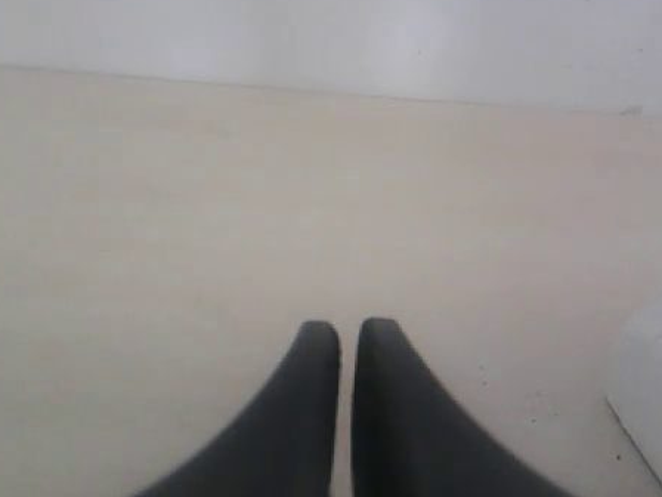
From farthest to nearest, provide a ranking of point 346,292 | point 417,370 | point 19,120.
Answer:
point 19,120 → point 346,292 → point 417,370

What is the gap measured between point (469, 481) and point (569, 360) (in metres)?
0.325

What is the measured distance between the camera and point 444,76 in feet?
2.060

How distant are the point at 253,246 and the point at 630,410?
0.221m

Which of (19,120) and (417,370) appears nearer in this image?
(417,370)

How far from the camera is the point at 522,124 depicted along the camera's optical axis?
611 mm

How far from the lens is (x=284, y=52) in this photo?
2.006 feet

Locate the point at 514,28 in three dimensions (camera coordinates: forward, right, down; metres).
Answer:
(0.606, 0.156, -0.187)

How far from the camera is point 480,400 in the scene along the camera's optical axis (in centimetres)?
34.8

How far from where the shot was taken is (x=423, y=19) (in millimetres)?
599

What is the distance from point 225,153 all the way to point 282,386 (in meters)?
0.447

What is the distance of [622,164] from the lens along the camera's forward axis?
1.852 feet

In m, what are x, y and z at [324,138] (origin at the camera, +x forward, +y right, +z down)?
(0.562, -0.005, -0.086)

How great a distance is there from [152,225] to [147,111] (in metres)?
0.165

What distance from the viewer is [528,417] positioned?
34.1 cm

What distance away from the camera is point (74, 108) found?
0.568m

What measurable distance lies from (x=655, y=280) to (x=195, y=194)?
0.292 meters

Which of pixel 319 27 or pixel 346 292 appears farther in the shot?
pixel 319 27

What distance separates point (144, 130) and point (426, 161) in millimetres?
213

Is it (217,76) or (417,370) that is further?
(217,76)

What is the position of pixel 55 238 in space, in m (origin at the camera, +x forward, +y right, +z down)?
(0.423, -0.157, -0.006)

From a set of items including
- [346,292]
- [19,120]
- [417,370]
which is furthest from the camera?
[19,120]

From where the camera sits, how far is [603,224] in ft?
1.598
